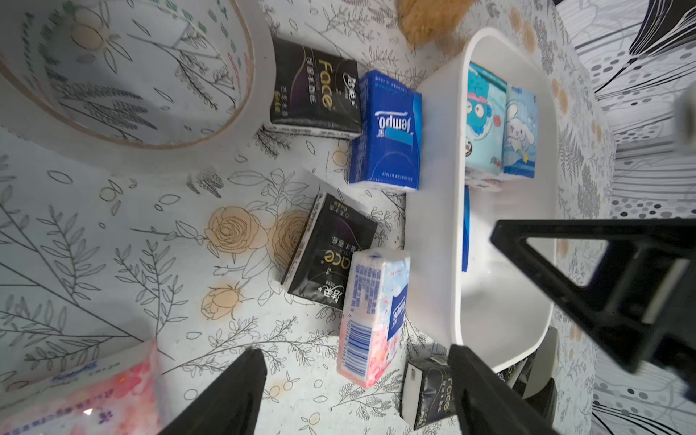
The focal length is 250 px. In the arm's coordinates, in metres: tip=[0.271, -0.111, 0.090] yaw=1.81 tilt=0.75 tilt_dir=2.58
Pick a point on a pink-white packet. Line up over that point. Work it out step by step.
Pink-white packet: pixel (100, 397)
Where the gripper would land: (283, 301)
Gap right in the picture: about -0.082 m
Gap up in the picture: about -0.015 m
Picture right, in the arm's axes = (cos(yaw), sin(yaw)) = (cos(1.81), sin(1.81)) = (-0.237, 0.972)
Picture up, in the arm's axes = (-sin(yaw), cos(yaw)) = (-0.972, -0.237)
Move = gap right * picture right + gap up * picture up = -0.082 * (-0.237, 0.972) + (-0.015) * (-0.972, -0.237) = (0.034, -0.076) m
New position = tip + move = (0.271, -0.111) + (0.034, -0.076) = (0.305, -0.187) m
Distance to move = sqrt(0.034^2 + (-0.076)^2) = 0.083 m
Lined up to begin with (within 0.02 m)? 0.083 >= 0.02, so no
